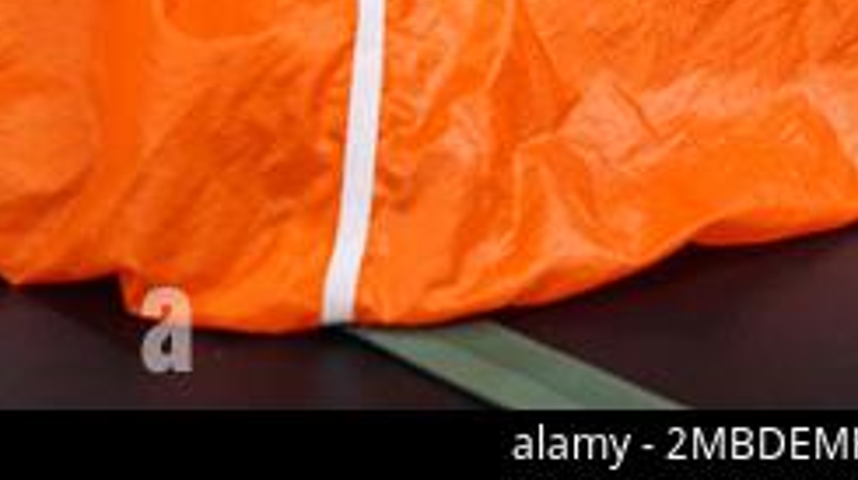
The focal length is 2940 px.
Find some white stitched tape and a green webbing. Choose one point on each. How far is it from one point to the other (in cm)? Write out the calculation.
White stitched tape: at (358, 92), depth ≈ 176.4 cm
Green webbing: at (509, 369), depth ≈ 170.6 cm
Offset in the image plane ≈ 18.3 cm
Depth offset = 176.4 - 170.6 = 5.8 cm
Straight-line distance = √(offset in the image plane² + depth offset²) = √(18.3² + 5.8²) = 19.2 cm
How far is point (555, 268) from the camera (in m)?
1.761
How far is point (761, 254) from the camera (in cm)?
182.3
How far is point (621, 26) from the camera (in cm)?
185.6
